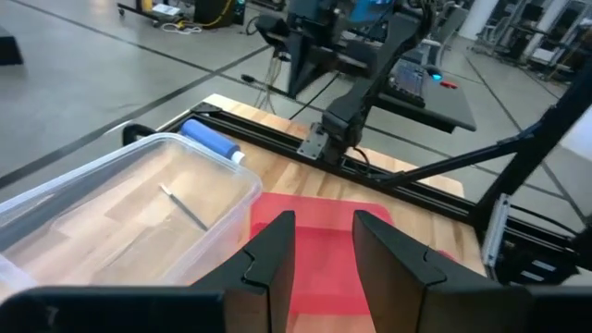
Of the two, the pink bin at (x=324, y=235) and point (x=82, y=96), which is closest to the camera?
The pink bin at (x=324, y=235).

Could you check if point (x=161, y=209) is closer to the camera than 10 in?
No.

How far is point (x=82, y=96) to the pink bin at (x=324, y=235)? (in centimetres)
251.8 cm.

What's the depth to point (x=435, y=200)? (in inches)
27.6 in.

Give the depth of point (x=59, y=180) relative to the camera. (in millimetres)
326 mm.

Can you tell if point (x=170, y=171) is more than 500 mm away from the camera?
Yes.

